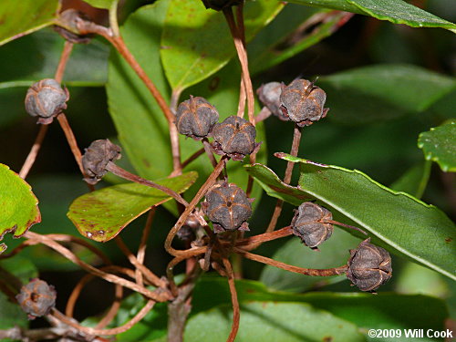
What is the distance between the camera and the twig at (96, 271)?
The twig at (96, 271) sits about 13.5 cm away.

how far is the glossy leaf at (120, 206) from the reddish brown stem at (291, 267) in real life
~2.4 cm

